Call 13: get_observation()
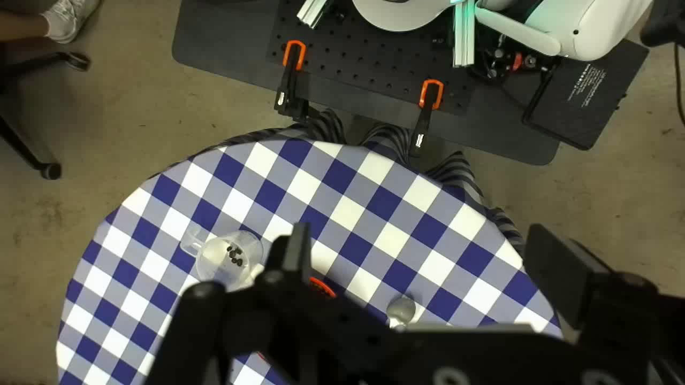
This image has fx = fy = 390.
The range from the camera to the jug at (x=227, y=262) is 65.2 cm.
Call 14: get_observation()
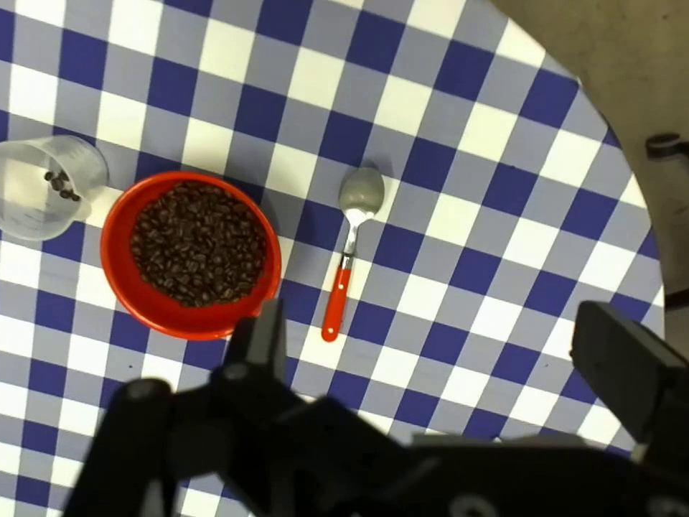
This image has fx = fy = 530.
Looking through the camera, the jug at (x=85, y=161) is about 46.3 cm away.
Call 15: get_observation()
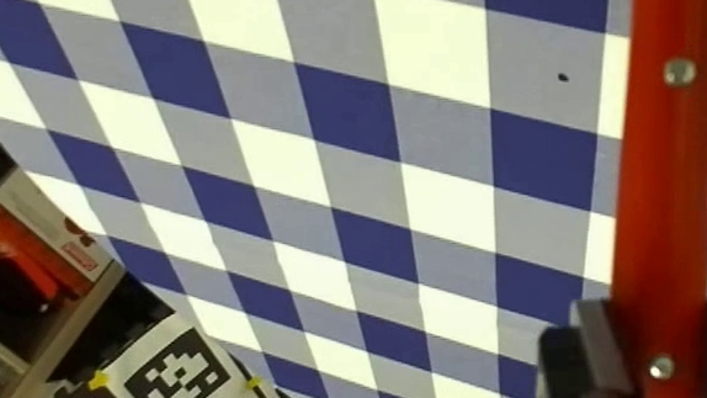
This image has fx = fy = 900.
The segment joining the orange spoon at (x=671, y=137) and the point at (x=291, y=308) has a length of 40.1 cm.
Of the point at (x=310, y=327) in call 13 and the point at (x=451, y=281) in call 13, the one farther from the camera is the point at (x=451, y=281) in call 13.
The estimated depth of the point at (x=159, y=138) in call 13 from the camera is 143.1 cm.
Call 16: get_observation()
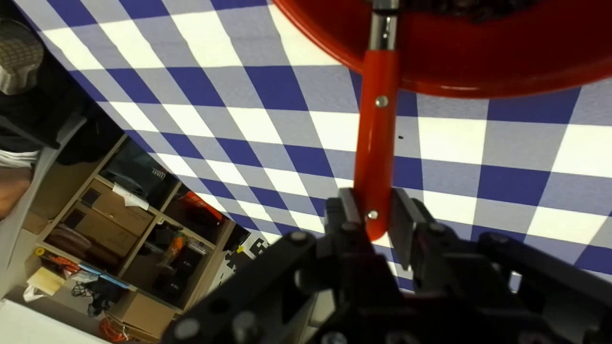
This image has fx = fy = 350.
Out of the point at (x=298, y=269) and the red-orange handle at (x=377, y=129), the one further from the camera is the red-orange handle at (x=377, y=129).
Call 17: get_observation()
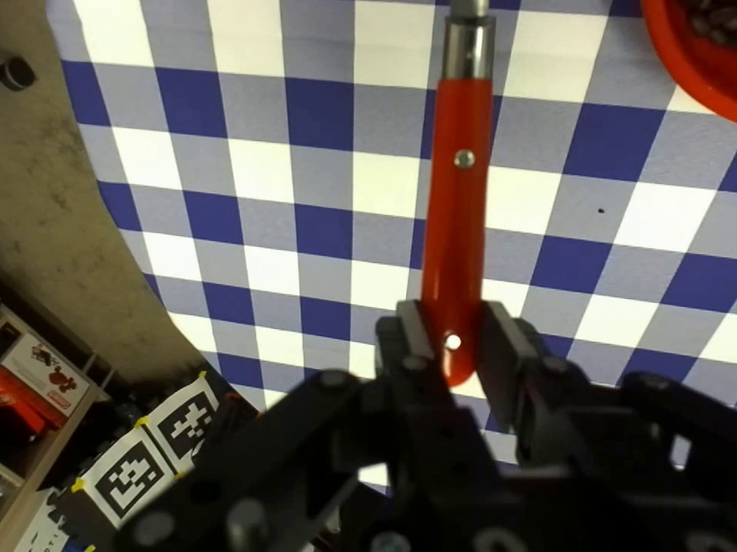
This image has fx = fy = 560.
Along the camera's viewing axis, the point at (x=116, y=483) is 166.9 cm out.
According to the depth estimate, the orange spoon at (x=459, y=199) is 15.5 cm from the camera.
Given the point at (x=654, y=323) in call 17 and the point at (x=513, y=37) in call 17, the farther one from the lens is the point at (x=654, y=323) in call 17.
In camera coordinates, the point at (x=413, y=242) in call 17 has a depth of 38.7 cm.
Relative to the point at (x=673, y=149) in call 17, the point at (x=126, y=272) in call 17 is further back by 122.5 cm.
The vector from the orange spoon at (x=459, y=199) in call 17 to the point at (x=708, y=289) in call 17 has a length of 28.3 cm.
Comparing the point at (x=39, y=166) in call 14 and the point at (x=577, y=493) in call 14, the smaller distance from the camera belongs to the point at (x=577, y=493) in call 14.
